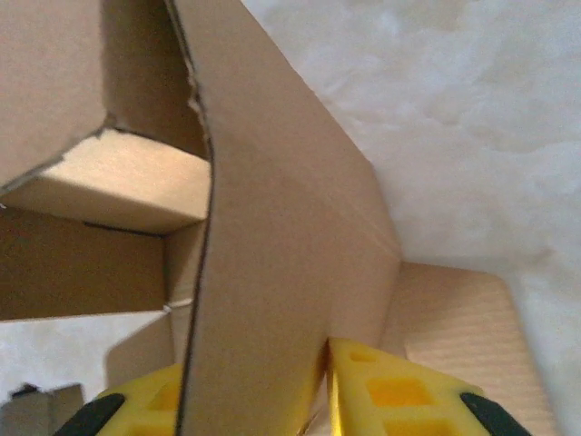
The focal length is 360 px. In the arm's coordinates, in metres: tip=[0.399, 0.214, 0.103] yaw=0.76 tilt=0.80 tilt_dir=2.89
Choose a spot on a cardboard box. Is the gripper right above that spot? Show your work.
Cardboard box: at (291, 263)
Spot straight below the gripper: (381, 329)
Offset right in the picture ≈ 0.010 m (measured in the arm's xy plane; from this camera angle, the point appears left of the landing spot)
Offset up in the picture ≈ 0.022 m
Picture right, in the arm's axes = (cos(yaw), sin(yaw)) = (cos(0.76), sin(0.76)) = (0.725, 0.689)
Picture up, in the arm's axes = (-sin(yaw), cos(yaw)) = (-0.689, 0.725)
Move = offset right · picture right + offset up · picture up = 0.010 · (0.725, 0.689) + 0.022 · (-0.689, 0.725) = (-0.008, 0.023) m
Target = tip + move = (0.399, 0.214) + (-0.008, 0.023) = (0.391, 0.237) m
Length of the move = √((-0.008)² + 0.023²) = 0.024 m
Lined up (within 0.02 m)? 0.024 ≥ 0.02, so no
